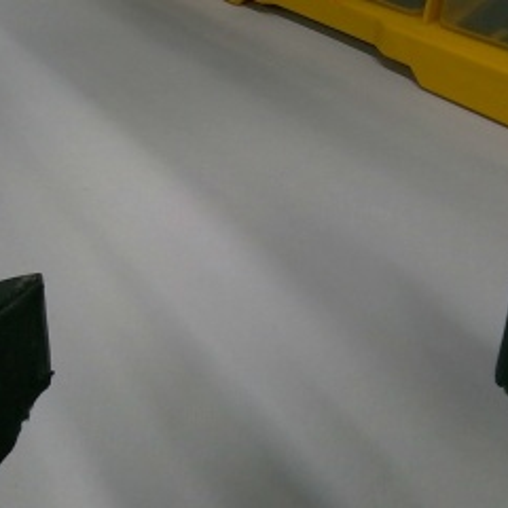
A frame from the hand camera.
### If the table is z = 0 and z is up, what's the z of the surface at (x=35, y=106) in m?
Measured up from the table, the surface at (x=35, y=106) is at 0.000 m.

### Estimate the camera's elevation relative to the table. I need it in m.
The lens's height over the table is 0.145 m.

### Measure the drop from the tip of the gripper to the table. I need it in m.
To bring its tips level with the table, the hand must descend 0.051 m.

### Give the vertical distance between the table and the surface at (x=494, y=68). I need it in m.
The surface at (x=494, y=68) is 0.024 m above the table.

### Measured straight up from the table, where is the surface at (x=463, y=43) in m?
Measured up from the table, the surface at (x=463, y=43) is at 0.025 m.

